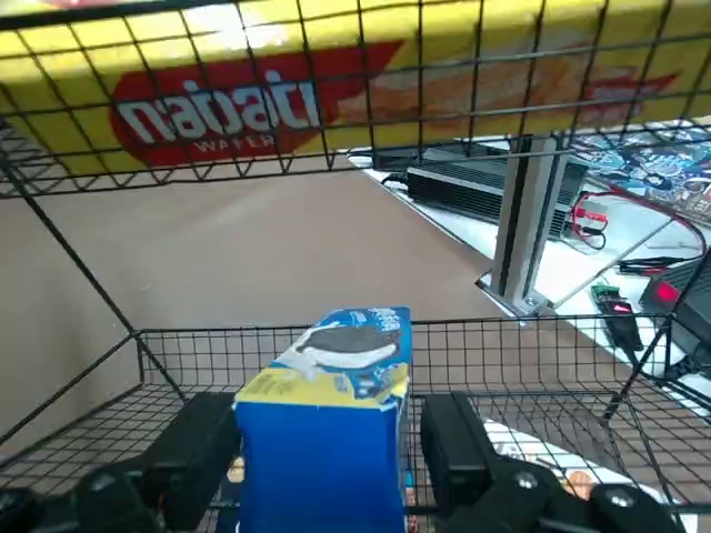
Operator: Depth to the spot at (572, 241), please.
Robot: Maybe 59.3 centimeters.
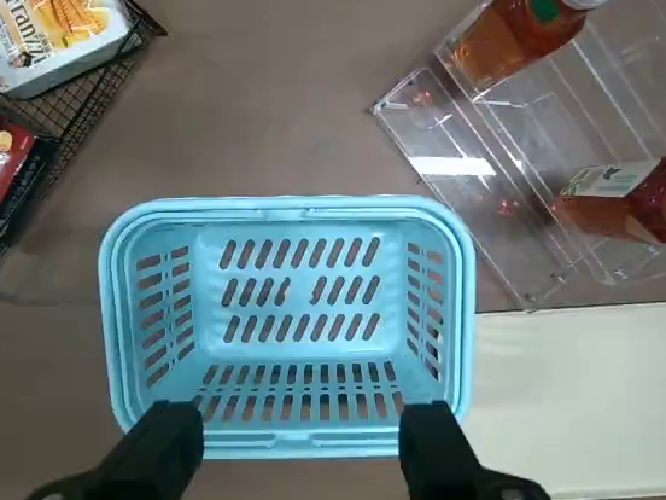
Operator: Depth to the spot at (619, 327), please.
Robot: Maybe 58.8 centimeters.
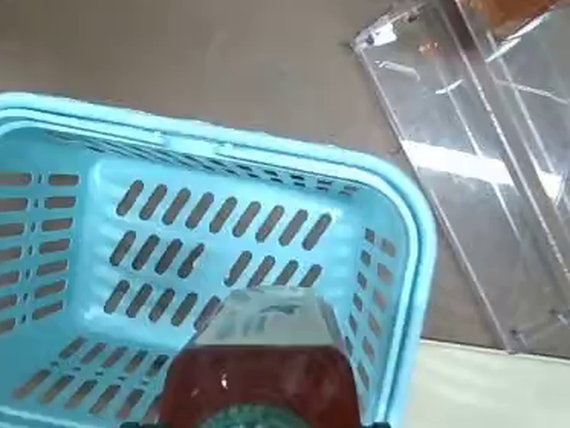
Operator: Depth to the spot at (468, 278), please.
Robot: Maybe 53.8 centimeters.
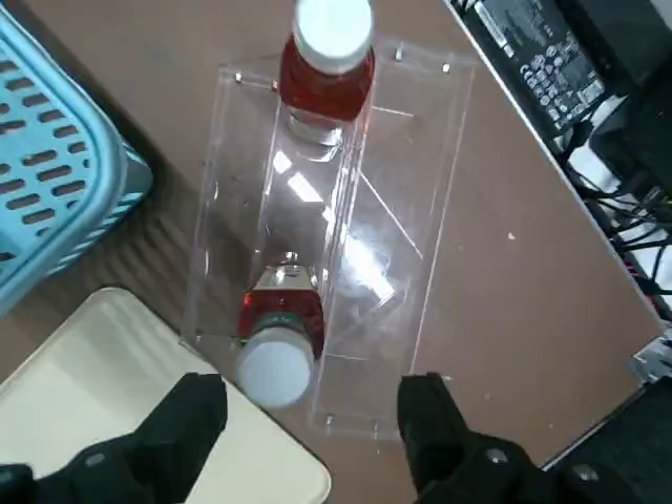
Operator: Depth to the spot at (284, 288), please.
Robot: Maybe 28.5 centimeters.
